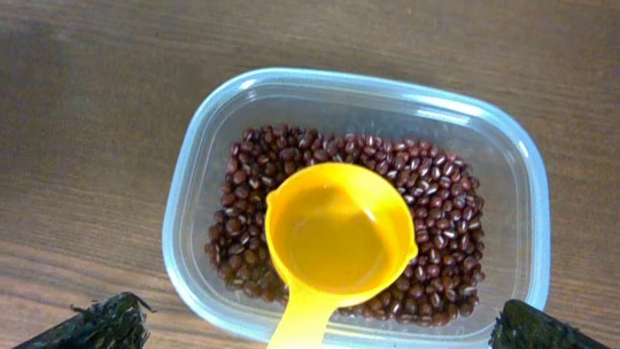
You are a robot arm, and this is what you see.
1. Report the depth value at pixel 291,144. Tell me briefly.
Somewhere near 197 mm.
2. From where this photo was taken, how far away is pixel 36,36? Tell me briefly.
259 mm from the camera.
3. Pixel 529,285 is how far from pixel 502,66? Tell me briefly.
About 174 mm, straight-line.
